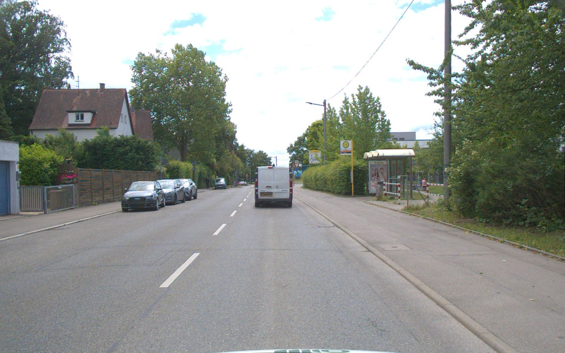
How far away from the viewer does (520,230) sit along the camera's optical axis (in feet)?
38.1

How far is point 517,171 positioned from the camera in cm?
1230

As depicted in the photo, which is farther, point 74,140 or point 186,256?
point 74,140

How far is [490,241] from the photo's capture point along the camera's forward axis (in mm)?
10439

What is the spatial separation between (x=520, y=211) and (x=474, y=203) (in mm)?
2066

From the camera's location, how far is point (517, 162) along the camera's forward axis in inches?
489

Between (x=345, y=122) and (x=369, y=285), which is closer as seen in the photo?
(x=369, y=285)

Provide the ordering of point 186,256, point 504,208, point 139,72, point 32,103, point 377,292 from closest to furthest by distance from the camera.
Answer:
point 377,292 < point 186,256 < point 504,208 < point 32,103 < point 139,72

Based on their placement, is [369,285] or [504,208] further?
[504,208]

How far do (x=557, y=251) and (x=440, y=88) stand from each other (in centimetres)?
741

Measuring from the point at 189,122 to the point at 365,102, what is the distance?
4600 cm

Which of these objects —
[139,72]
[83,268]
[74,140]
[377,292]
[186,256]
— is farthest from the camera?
[139,72]

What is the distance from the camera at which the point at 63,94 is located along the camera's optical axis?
2232 inches

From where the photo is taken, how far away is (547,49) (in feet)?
38.0

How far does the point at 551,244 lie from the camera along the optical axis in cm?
940

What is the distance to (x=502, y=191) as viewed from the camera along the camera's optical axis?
1239 centimetres

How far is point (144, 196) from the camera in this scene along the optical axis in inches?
908

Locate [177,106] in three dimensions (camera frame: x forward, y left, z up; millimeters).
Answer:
(78195, 17995, 10600)

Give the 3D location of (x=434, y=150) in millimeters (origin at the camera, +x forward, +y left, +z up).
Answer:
(34279, -10646, 1599)

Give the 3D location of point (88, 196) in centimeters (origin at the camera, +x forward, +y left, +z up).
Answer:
(2593, 1087, -120)

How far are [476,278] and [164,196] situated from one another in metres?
21.3

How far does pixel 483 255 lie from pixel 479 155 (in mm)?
7199

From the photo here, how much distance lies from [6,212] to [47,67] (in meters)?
54.3
